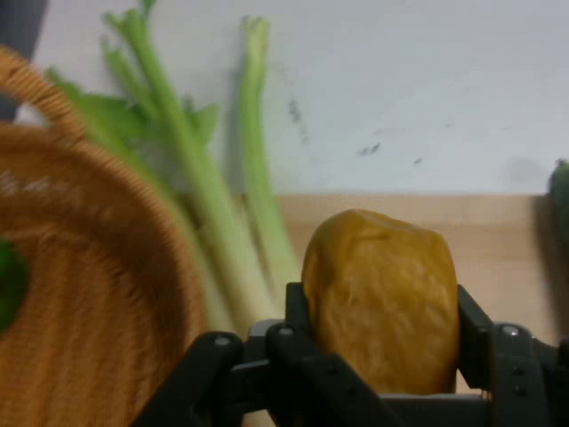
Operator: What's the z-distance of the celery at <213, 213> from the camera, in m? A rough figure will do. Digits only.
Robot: 0.31
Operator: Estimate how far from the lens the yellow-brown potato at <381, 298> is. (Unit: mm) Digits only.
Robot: 148
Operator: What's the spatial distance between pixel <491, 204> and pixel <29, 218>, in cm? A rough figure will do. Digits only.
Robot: 29
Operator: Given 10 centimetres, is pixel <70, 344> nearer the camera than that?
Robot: no
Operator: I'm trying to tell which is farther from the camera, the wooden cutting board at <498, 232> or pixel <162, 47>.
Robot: pixel <162, 47>
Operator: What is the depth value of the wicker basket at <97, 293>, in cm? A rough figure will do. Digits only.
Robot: 33
